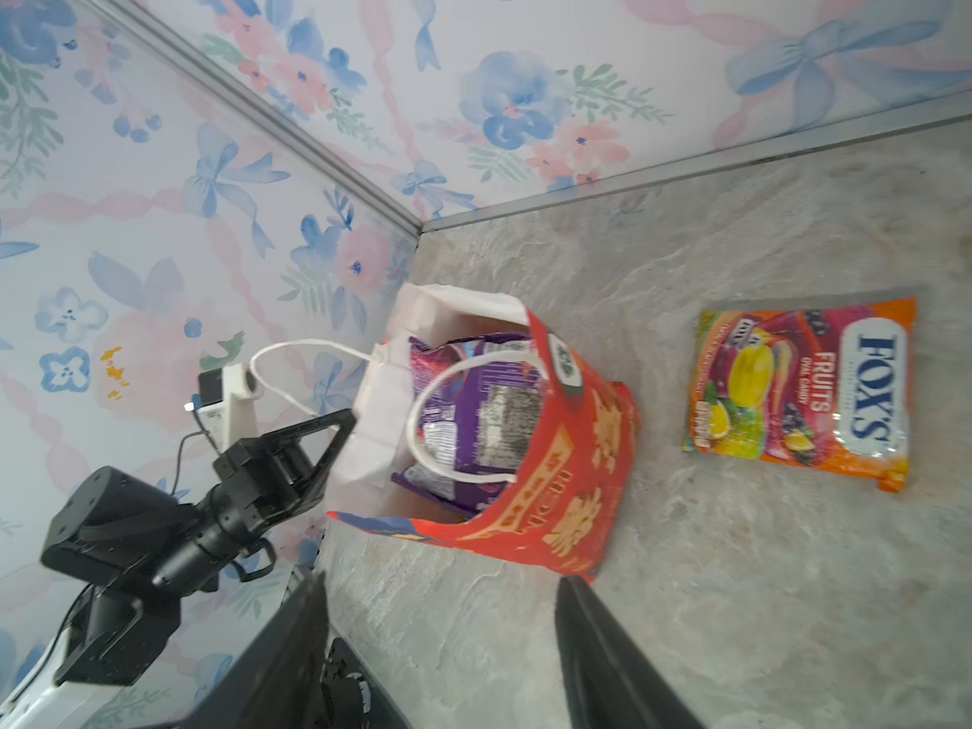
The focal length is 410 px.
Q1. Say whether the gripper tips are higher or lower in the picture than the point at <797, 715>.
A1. higher

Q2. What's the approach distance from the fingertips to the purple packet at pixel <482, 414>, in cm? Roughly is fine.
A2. 21 cm

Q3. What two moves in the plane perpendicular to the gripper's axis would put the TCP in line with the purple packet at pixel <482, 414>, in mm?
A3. 35 mm right and 89 mm down

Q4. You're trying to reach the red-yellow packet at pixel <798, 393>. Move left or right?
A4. right

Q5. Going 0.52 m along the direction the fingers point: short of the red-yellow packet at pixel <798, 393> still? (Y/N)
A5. N

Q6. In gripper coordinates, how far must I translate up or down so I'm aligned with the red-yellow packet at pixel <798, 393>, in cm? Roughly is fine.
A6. 8 cm down

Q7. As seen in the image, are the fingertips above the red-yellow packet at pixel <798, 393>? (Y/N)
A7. N

